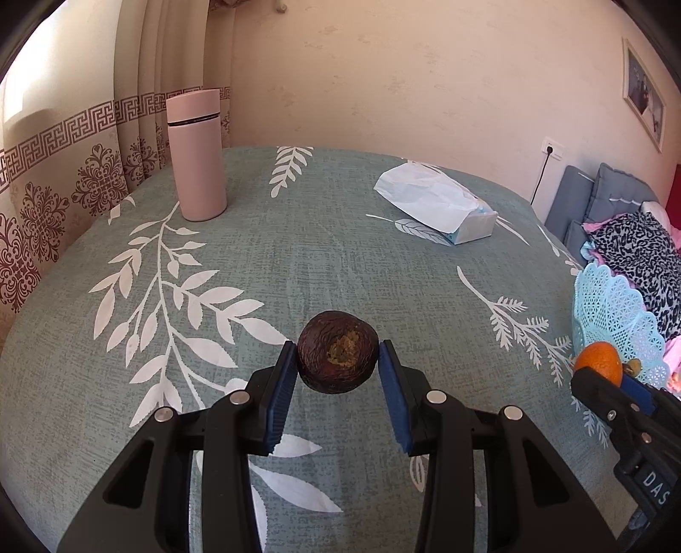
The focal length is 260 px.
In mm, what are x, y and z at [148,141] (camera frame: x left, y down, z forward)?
(390, -287, 376)

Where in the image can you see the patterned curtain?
[51,179]

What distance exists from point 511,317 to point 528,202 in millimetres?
398

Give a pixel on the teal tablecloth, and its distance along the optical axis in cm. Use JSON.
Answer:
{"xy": [264, 272], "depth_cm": 23.2}

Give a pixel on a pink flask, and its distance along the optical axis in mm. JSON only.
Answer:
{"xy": [196, 155], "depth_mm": 239}

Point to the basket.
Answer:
(613, 315)

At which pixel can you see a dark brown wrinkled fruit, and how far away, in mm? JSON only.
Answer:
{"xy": [337, 357], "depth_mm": 112}

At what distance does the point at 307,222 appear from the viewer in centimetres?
29.8

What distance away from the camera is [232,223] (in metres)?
0.286

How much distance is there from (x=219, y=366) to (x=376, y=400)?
0.356 ft

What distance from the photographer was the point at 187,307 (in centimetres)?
19.1

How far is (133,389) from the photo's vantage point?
13.1cm

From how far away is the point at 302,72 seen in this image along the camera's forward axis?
738mm

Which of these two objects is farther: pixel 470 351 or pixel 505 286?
pixel 505 286

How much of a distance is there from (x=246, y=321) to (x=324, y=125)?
936 mm

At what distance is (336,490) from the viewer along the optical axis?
0.113 m

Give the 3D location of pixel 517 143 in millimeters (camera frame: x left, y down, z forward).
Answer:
(-864, -659, 910)

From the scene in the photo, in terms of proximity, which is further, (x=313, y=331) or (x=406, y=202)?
(x=406, y=202)

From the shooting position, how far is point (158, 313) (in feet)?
0.597

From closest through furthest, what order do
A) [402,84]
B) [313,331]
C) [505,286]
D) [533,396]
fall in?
[313,331]
[533,396]
[505,286]
[402,84]

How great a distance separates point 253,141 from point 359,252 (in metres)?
0.900

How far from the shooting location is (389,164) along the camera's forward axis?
43.2 centimetres
